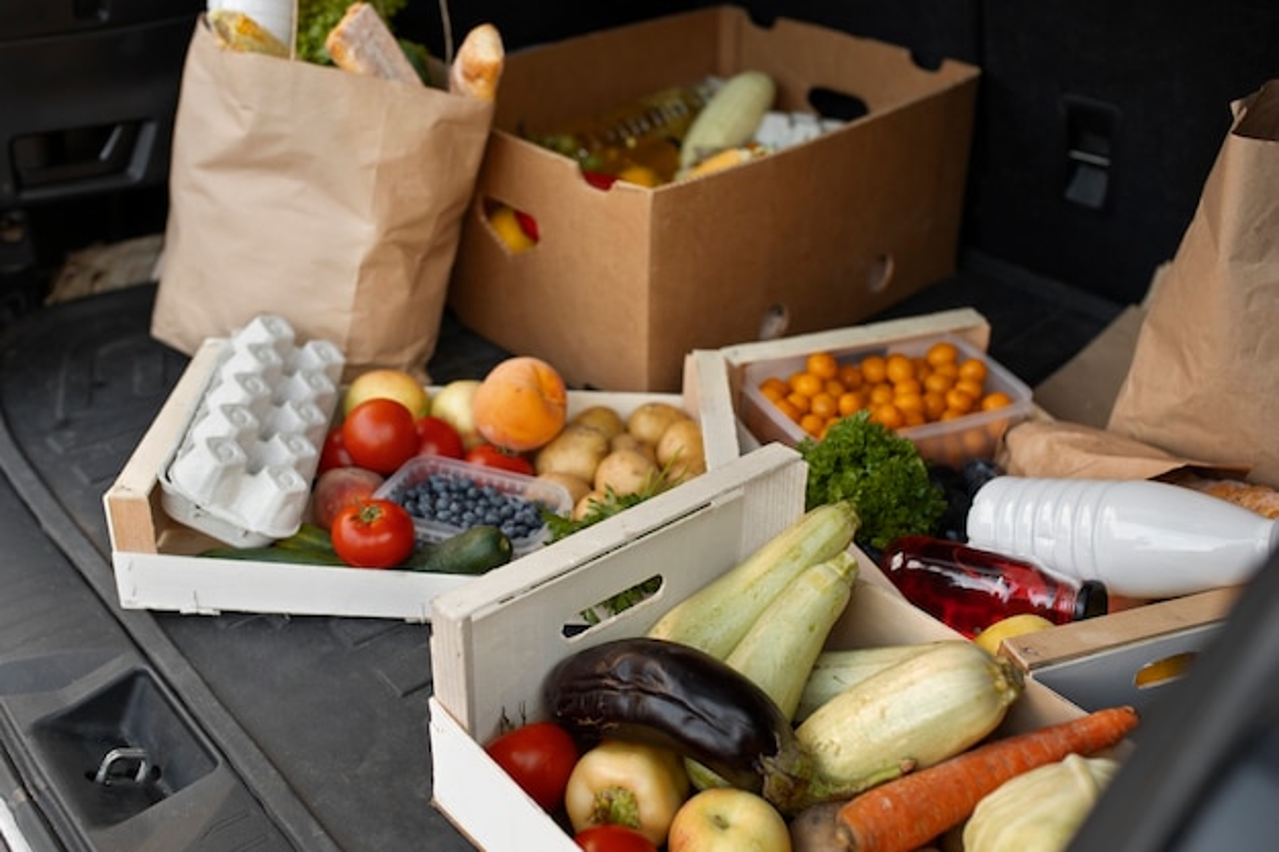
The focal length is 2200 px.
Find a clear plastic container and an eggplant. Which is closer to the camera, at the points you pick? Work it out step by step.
Clear plastic container: pixel (924, 436), depth ≈ 186.0 cm
Eggplant: pixel (677, 707), depth ≈ 141.4 cm
Depths: 141.4 < 186.0
Closer: eggplant
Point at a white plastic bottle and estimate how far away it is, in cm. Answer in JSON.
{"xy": [1124, 534], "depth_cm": 163.6}
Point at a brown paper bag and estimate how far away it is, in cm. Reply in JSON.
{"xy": [315, 205], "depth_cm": 190.0}
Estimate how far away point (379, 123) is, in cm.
185.7
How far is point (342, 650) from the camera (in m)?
1.672
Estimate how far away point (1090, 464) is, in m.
1.750
